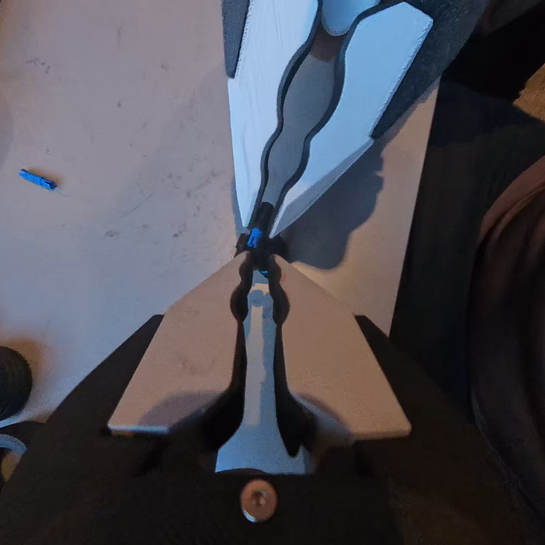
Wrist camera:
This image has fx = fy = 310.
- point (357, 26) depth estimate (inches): 4.6
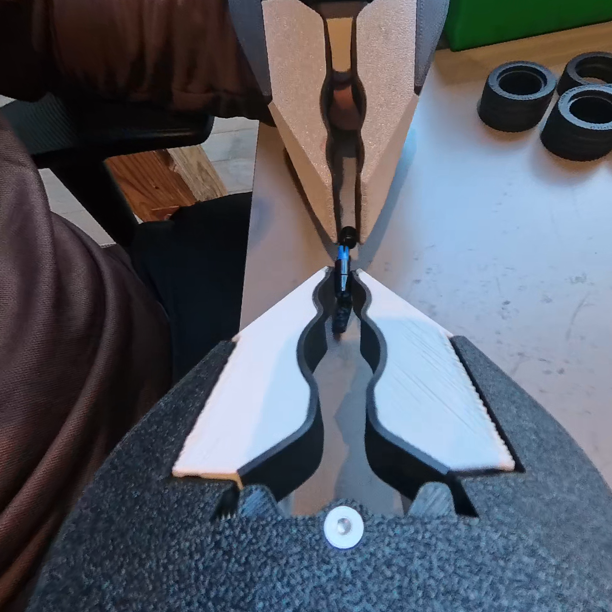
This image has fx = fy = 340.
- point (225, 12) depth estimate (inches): 9.0
